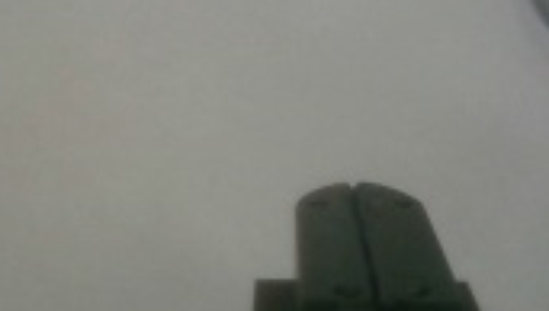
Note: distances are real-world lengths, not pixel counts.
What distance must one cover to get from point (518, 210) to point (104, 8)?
128 mm

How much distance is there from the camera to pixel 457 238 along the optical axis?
178 millimetres

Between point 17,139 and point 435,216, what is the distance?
11.6 centimetres

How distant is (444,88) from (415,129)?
0.014 m

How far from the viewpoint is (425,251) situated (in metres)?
0.091

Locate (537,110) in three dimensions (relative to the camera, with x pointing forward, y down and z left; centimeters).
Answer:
(18.5, -1.2, -7.0)

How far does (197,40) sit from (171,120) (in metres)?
0.024

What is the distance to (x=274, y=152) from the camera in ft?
0.619

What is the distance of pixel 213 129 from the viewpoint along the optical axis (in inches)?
7.55

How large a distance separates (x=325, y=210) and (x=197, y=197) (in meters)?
0.080

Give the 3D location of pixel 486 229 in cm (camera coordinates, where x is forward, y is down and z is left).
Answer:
(17.8, 1.9, -5.5)

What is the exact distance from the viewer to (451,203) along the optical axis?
18.1 centimetres

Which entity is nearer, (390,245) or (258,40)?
(390,245)

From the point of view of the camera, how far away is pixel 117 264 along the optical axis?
7.26 inches

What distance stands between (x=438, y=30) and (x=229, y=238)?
3.18 inches

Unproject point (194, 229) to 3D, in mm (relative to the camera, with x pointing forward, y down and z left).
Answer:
(185, 20, 21)

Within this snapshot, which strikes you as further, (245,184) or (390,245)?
(245,184)

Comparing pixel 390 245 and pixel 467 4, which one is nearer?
pixel 390 245

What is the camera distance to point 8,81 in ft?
0.660

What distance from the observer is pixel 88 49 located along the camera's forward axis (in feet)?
0.661

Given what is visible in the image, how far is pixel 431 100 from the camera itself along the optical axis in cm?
18.8
